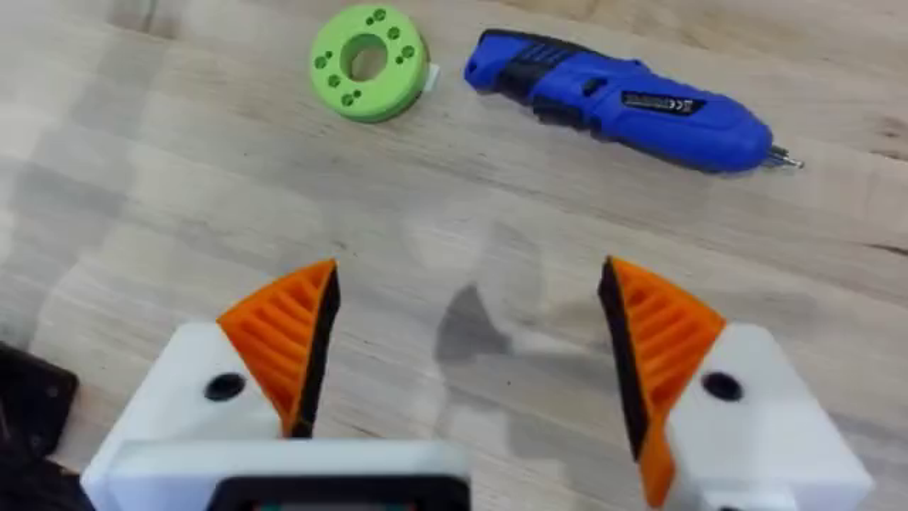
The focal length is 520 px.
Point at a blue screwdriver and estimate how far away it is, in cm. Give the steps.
Location: (598, 92)
Opposite edges: (473, 53), (788, 152)
Apparent span = √((788 - 473)² + (152 - 53)²) = 330 px
Actual span ≈ 22.1 cm
Depth = focal length × actual span / apparent span = 520 × 22.1 / 330 = 34.8 cm
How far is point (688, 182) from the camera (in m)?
0.36
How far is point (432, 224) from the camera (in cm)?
38.9
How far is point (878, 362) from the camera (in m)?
0.33
